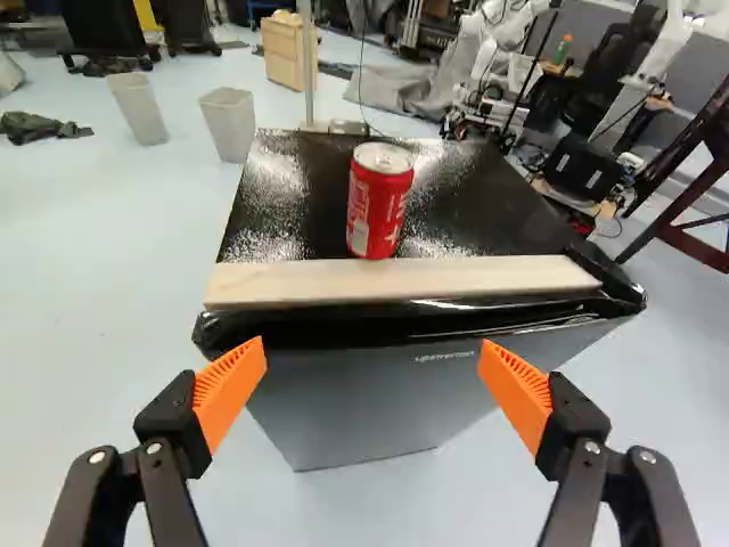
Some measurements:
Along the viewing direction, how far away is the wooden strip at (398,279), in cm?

28.9 centimeters

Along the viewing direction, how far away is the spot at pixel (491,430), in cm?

97.9 centimeters

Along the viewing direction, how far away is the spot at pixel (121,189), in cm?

156.1 centimeters

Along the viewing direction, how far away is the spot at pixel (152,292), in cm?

114.1 centimeters

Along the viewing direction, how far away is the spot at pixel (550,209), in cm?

42.9 centimeters

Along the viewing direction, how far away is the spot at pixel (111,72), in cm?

274.9 centimeters

